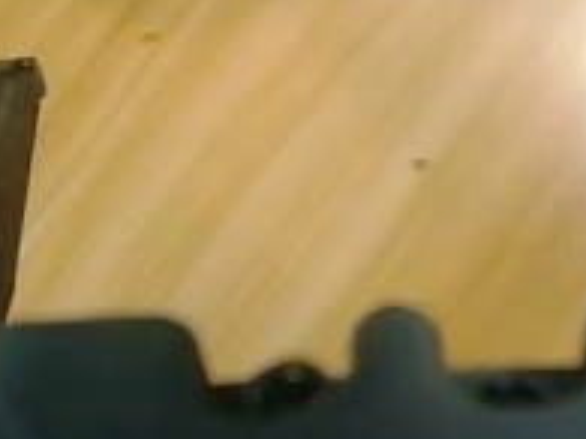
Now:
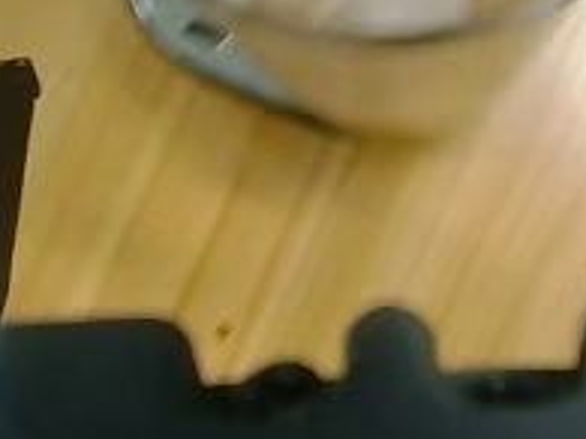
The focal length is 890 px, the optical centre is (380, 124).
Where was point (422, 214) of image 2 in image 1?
out of view
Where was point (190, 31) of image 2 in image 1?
out of view
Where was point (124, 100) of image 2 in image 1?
out of view
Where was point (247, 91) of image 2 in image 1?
out of view
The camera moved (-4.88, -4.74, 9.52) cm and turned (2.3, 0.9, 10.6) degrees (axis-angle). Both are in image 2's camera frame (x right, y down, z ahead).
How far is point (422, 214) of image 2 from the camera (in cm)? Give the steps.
Same point in image 1: out of view, so can't triangulate
Depth ~ 20.0 cm
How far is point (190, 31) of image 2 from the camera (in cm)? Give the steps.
Same point in image 1: out of view, so can't triangulate
Depth ~ 18.2 cm
